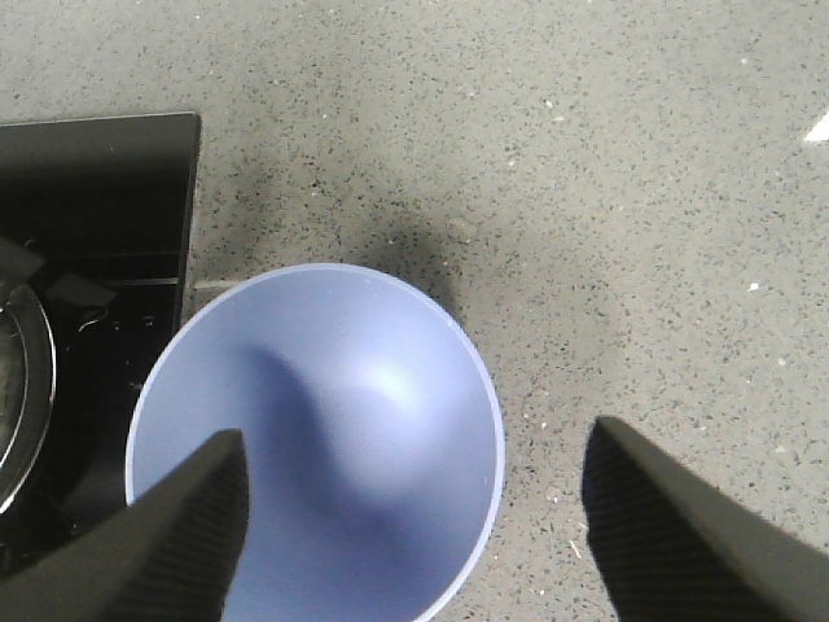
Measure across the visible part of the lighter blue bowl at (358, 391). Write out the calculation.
Real size ≈ 15.0 cm
Edge pixels: (128, 443), (503, 443)
Apparent size = 503 - 128 = 375 px
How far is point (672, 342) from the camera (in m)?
0.316
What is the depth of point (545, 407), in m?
0.314
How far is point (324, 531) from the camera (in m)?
0.284
